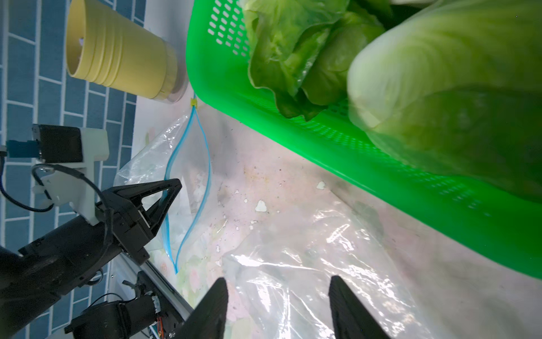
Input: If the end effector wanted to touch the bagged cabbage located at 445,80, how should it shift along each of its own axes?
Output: Right by 84 millimeters, up by 85 millimeters, forward by 43 millimeters
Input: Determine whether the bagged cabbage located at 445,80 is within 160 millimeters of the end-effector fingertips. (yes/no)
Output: Yes
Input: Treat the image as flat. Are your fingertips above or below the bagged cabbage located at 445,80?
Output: Below
